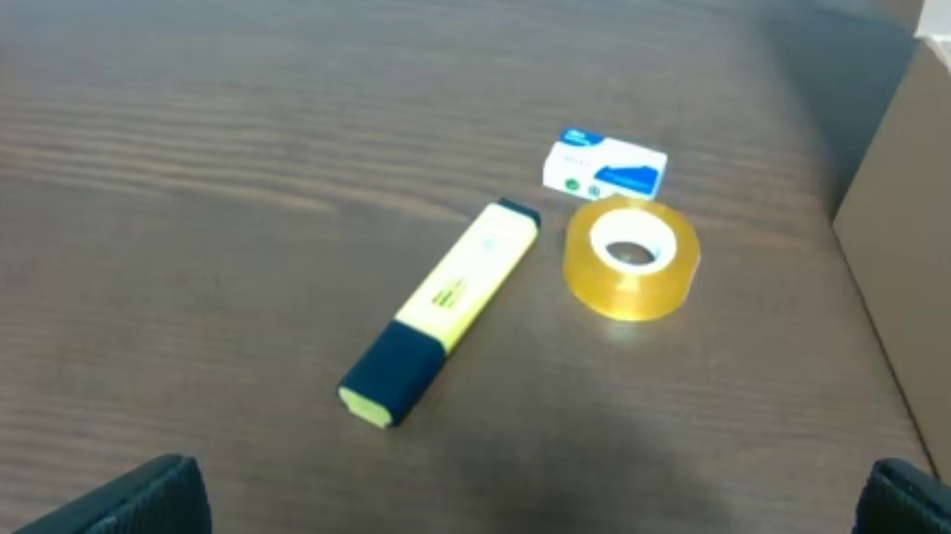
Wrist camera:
### How far is the yellow roll near <635, 293> from my fingertips (mm)?
Approximately 192 millimetres.

